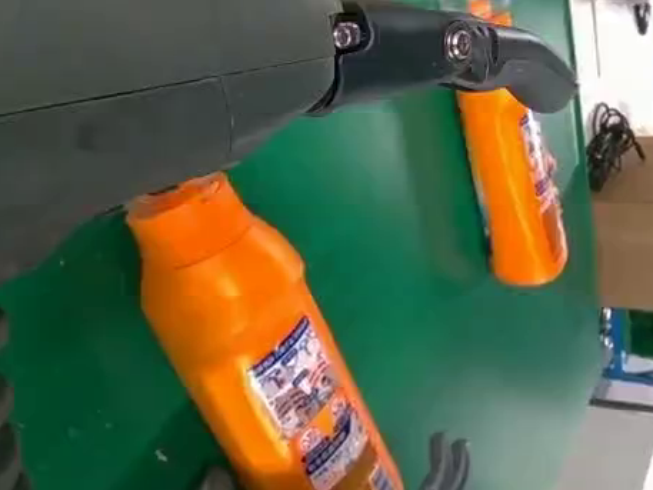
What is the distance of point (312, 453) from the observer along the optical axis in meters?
0.325

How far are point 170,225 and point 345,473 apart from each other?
0.163 metres

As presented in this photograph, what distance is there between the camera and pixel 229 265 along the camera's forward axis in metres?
0.297

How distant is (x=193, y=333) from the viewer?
0.989ft

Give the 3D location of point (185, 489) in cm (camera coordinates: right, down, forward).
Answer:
(-8.1, 14.4, 37.4)

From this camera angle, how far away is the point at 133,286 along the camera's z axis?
34.6 cm

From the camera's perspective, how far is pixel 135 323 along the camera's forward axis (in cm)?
34.8

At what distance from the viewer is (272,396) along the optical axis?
0.312m

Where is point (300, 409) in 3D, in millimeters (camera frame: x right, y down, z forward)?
(-12, 85, 320)

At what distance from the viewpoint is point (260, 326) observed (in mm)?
302

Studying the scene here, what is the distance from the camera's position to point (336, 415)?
334 millimetres

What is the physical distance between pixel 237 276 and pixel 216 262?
0.46 inches
